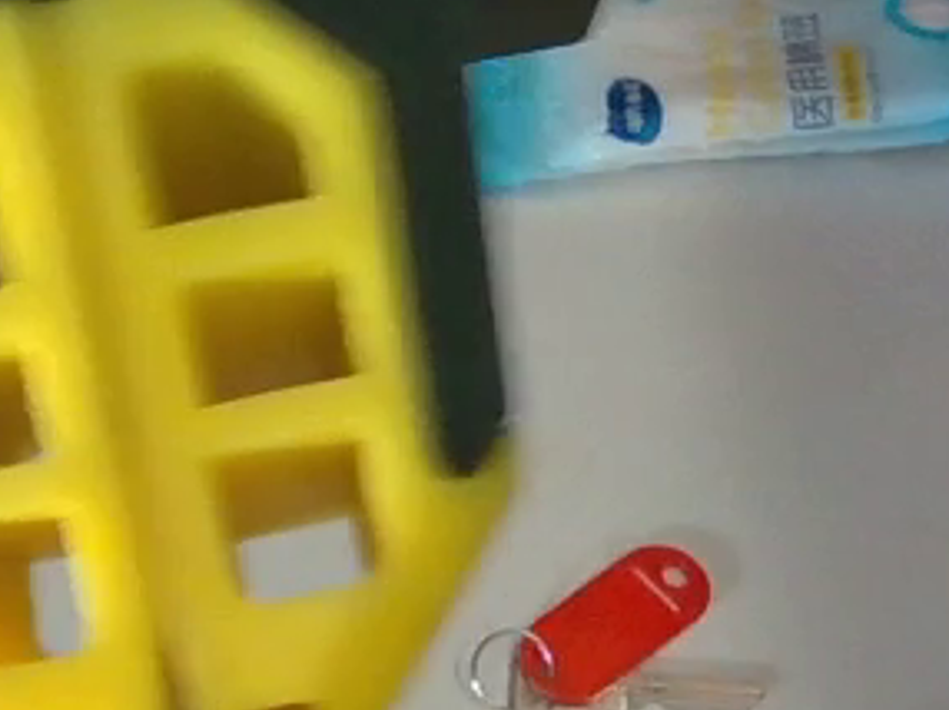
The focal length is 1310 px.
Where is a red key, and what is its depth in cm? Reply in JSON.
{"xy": [598, 638], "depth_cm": 28.7}
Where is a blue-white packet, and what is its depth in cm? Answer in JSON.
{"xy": [894, 41], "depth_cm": 35.4}
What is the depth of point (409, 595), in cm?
8.5
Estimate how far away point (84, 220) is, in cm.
8.0
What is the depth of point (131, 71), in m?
0.08
